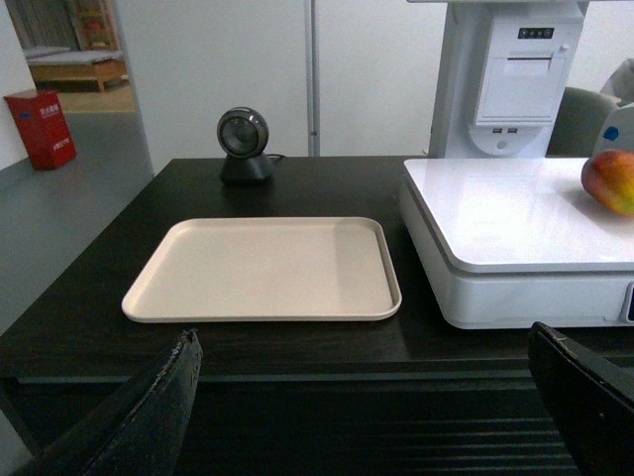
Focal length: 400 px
- Can you tell if pixel (401, 264) is closer to the camera than pixel (241, 459)?
[A] Yes [B] No
- B
- Which is nearer to the camera, would you say: pixel (423, 255) or pixel (514, 153)?
[A] pixel (423, 255) [B] pixel (514, 153)
- A
- Judging from the image, how far is pixel (241, 459) from pixel (314, 372)?
[A] 415 millimeters [B] 242 millimeters [C] 712 millimeters [D] 141 millimeters
- D
- Pixel (564, 194) — depth?
[A] 474 millimeters [B] 125 millimeters [C] 243 millimeters [D] 64 millimeters
- A
- What's the depth to pixel (314, 372)?
[A] 373 millimeters [B] 638 millimeters
- A
